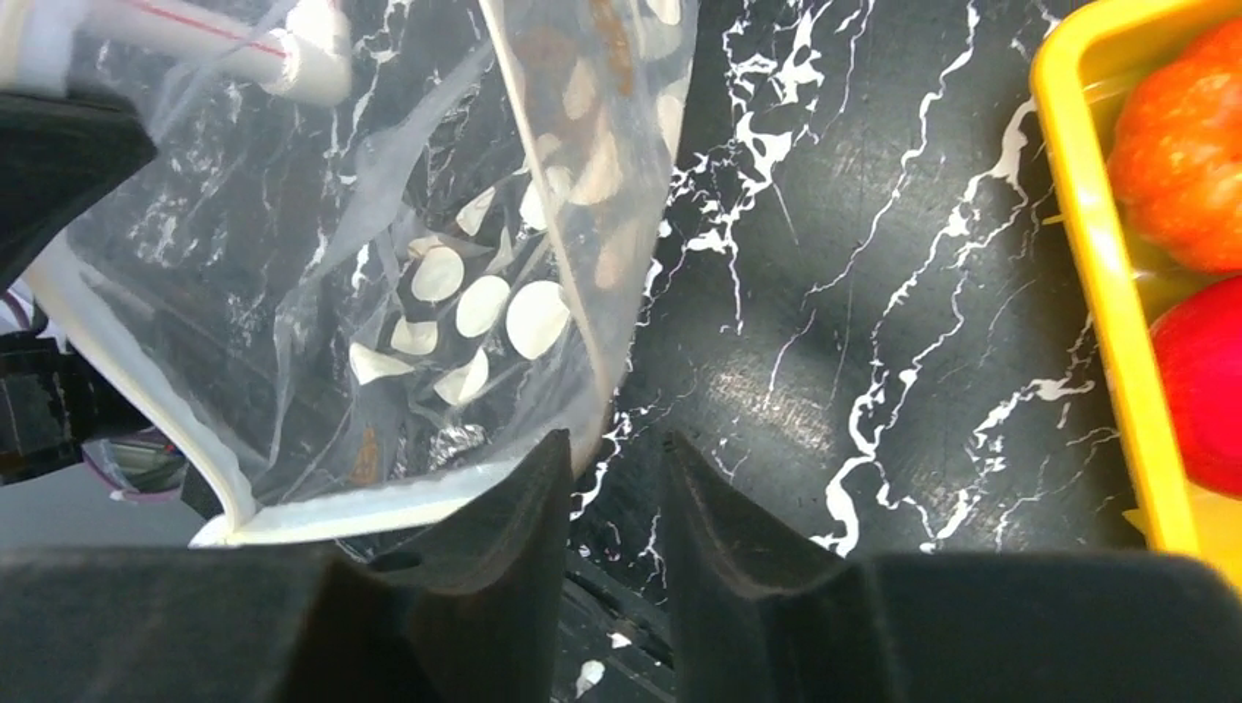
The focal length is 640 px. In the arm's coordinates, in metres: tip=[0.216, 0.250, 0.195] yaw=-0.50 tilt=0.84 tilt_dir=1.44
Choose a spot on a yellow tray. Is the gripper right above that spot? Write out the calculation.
Yellow tray: at (1119, 37)
Where the gripper would land: (738, 356)
Offset right in the picture ≈ 0.133 m
Offset up in the picture ≈ 0.113 m
Picture right, in the arm's axes = (cos(yaw), sin(yaw)) = (cos(-0.50), sin(-0.50)) = (0.878, -0.479)
Picture up, in the arm's axes = (-sin(yaw), cos(yaw)) = (0.479, 0.878)
Move = offset right × picture right + offset up × picture up = 0.133 × (0.878, -0.479) + 0.113 × (0.479, 0.878) = (0.171, 0.036) m
Target = tip + move = (0.216, 0.250) + (0.171, 0.036) = (0.387, 0.286) m
Distance to move = √(0.171² + 0.036²) = 0.175 m
Lined up (within 0.02 m)? 0.175 ≥ 0.02, so no
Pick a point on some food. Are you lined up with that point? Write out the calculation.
Food: at (1197, 333)
Where the gripper would land: (738, 356)
Offset right in the picture ≈ 0.162 m
Offset up in the picture ≈ 0.018 m
Picture right, in the arm's axes = (cos(yaw), sin(yaw)) = (cos(-0.50), sin(-0.50)) = (0.878, -0.479)
Picture up, in the arm's axes = (-sin(yaw), cos(yaw)) = (0.479, 0.878)
Move = offset right × picture right + offset up × picture up = 0.162 × (0.878, -0.479) + 0.018 × (0.479, 0.878) = (0.151, -0.062) m
Target = tip + move = (0.216, 0.250) + (0.151, -0.062) = (0.367, 0.188) m
Distance to move = √(0.151² + (-0.062)²) = 0.163 m
Lined up (within 0.02 m)? 0.163 ≥ 0.02, so no
